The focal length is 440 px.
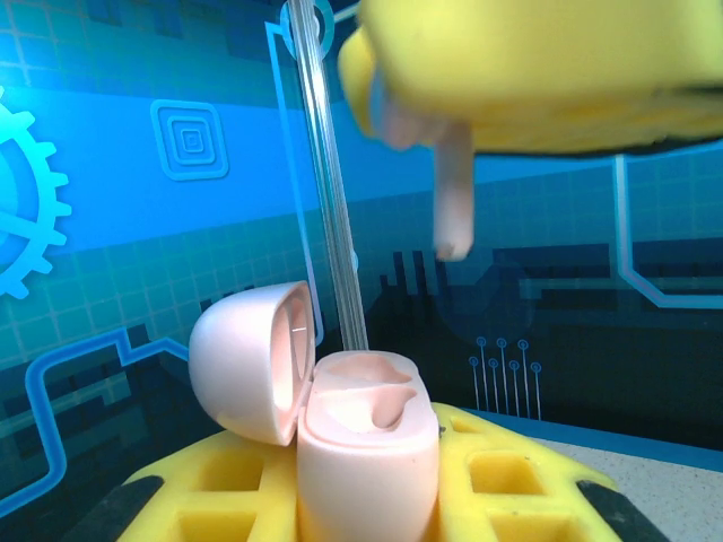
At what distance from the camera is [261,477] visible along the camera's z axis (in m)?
0.064

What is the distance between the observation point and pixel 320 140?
0.853 meters

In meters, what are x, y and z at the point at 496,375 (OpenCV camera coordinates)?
(0.241, 0.187, 0.782)

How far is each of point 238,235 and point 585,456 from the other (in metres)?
0.626

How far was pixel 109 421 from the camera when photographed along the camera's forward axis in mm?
554

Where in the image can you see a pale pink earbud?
(452, 203)

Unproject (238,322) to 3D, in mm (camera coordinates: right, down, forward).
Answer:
(-17, 7, 61)

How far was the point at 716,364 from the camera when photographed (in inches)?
23.19

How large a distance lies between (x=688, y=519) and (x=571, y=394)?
0.771 ft

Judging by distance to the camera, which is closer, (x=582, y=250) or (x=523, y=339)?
(x=582, y=250)

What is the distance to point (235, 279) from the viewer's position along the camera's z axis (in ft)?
2.356

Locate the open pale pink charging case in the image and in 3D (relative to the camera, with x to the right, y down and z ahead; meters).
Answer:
(367, 442), at (0.001, 0.021, 0.054)

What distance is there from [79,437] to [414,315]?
562 mm

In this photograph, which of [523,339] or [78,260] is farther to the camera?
[523,339]

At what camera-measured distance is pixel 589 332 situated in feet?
2.215

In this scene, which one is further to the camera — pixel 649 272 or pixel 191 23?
pixel 191 23

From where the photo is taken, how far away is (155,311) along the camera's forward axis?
1.999 feet

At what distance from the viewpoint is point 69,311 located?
1.718 feet

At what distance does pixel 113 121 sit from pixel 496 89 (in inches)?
25.46
